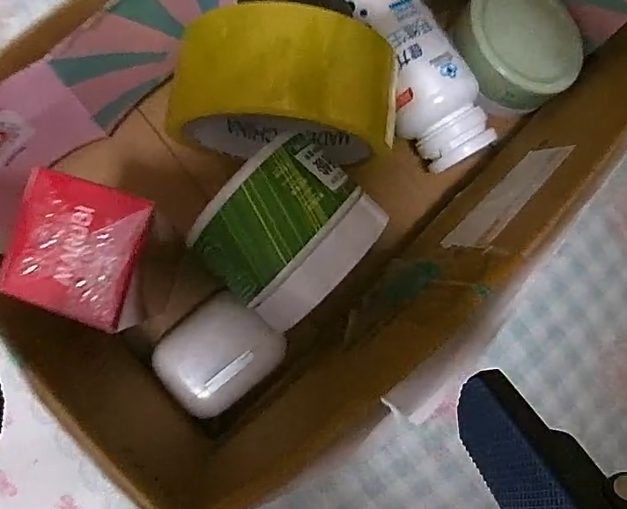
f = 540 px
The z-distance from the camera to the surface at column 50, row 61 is 152 millimeters.
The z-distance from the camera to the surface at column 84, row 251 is 126 millimeters.
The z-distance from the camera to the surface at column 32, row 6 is 239 millimeters.
